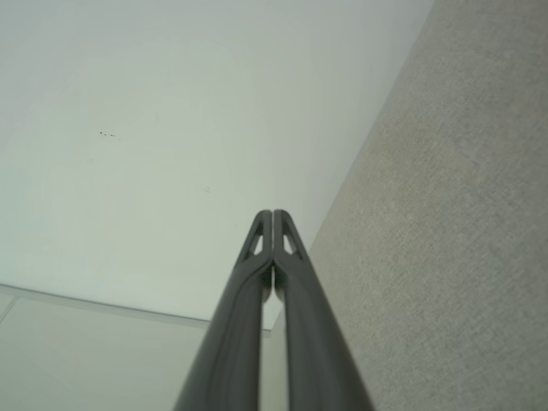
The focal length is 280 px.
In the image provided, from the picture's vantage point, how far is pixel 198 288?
0.984 m

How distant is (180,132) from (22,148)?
15.44 inches

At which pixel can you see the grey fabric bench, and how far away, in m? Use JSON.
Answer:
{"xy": [488, 217], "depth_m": 0.176}

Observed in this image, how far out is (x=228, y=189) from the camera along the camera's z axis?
0.723 meters

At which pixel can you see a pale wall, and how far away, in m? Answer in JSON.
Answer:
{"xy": [134, 143], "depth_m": 0.658}

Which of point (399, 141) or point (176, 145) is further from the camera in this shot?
point (176, 145)

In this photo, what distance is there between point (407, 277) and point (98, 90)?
68.2 centimetres

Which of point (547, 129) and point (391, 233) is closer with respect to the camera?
point (547, 129)

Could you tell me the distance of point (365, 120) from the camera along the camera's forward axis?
0.604 metres

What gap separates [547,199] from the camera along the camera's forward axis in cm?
14.5

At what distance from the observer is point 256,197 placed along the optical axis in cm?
73.9

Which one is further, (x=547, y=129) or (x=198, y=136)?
(x=198, y=136)

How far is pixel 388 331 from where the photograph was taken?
0.244m

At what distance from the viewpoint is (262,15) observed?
1.620ft

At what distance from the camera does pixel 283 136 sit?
0.632m

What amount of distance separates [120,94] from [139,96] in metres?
0.042

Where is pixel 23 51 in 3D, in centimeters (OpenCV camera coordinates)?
(-52.3, -32.3, 54.6)

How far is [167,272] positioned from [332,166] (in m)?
0.650

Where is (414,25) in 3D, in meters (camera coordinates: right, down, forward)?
(0.254, -0.324, 0.492)
